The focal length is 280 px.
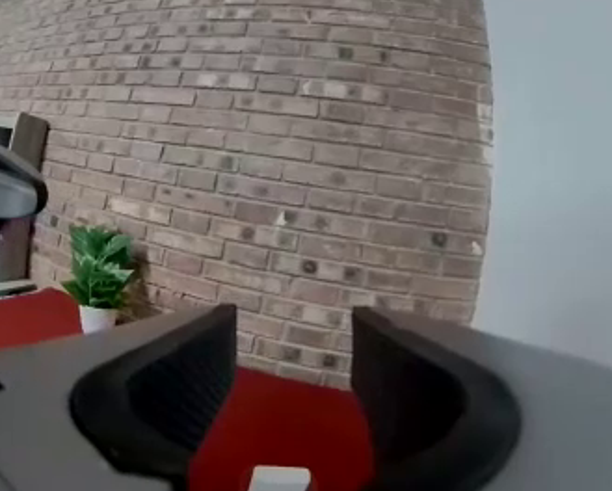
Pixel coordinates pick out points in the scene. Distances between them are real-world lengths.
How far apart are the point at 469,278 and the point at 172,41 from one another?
1.121 metres

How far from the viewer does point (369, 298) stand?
720 mm

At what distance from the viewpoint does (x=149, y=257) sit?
0.760 meters

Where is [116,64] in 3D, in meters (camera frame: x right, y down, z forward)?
(-0.656, -0.586, 0.693)

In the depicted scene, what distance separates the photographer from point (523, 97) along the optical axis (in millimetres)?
495

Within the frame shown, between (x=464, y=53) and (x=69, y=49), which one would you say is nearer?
(x=464, y=53)

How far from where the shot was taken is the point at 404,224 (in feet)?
2.259

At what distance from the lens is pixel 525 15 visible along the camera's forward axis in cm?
42.0

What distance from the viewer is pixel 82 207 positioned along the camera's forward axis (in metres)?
0.764

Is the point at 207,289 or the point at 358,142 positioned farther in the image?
the point at 207,289

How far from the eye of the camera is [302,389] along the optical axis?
693mm

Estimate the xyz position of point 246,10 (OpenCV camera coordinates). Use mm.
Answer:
(-178, -703, 638)

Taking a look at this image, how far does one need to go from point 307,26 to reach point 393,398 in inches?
33.90

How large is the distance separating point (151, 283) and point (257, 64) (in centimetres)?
71.1

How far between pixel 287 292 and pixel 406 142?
1.621 feet

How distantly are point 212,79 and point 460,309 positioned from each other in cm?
93.4

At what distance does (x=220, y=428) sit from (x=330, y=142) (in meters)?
0.681

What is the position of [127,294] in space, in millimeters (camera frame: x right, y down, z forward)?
(-495, 160, 718)

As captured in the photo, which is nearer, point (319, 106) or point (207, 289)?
point (319, 106)

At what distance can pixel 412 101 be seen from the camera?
644 mm

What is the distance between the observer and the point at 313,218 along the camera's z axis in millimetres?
706
